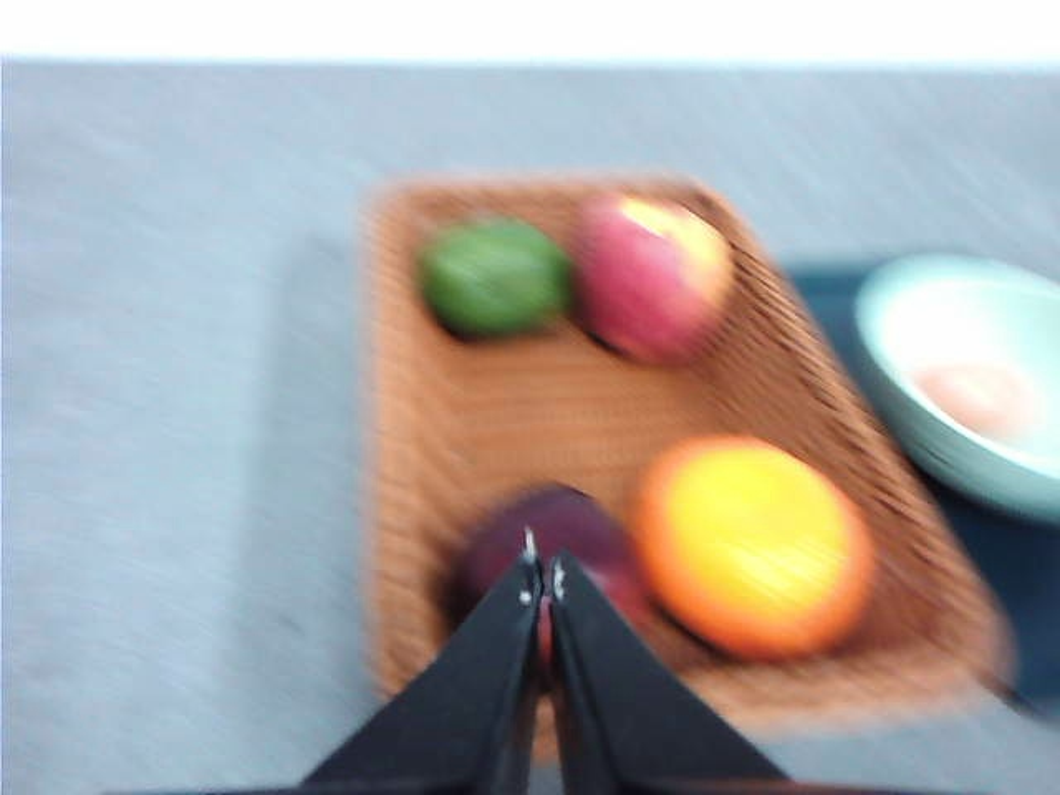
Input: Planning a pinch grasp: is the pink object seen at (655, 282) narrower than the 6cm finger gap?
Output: No.
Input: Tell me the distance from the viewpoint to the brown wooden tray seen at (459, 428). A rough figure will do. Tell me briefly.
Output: Estimated at 35cm.
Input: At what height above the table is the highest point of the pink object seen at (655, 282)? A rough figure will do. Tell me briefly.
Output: It reaches 8cm.
